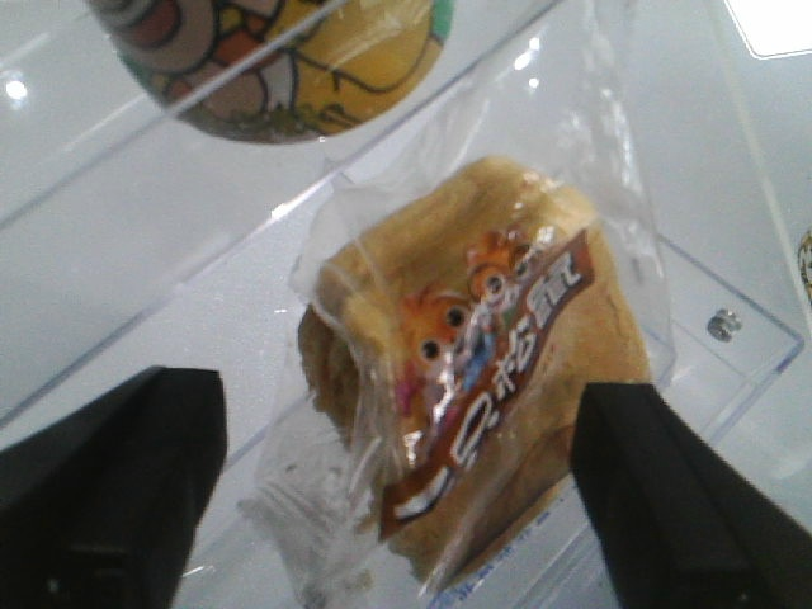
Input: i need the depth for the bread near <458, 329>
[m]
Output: About 0.115 metres.
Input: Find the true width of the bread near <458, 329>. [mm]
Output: It's about 67 millimetres across.
